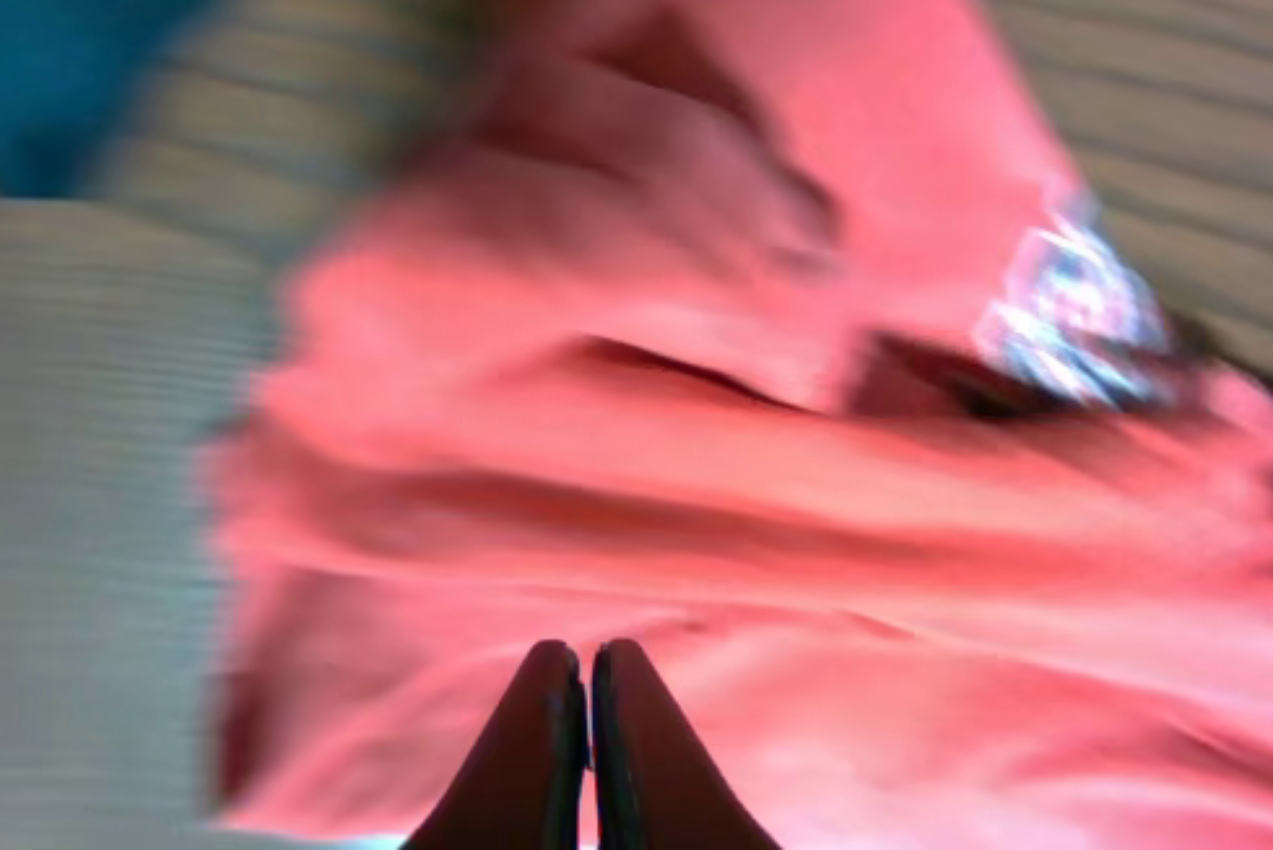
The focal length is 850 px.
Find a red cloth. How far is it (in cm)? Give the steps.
Location: (1017, 632)
Edges: (255, 382), (1250, 382)
Apparent size = 1250 - 255 = 995 px
True size ~ 24.5 cm
Depth = focal length * true size / apparent size = 850 * 24.5 / 995 = 20.9 cm
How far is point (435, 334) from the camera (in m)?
0.178
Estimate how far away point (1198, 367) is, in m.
0.211
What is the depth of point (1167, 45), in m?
0.192
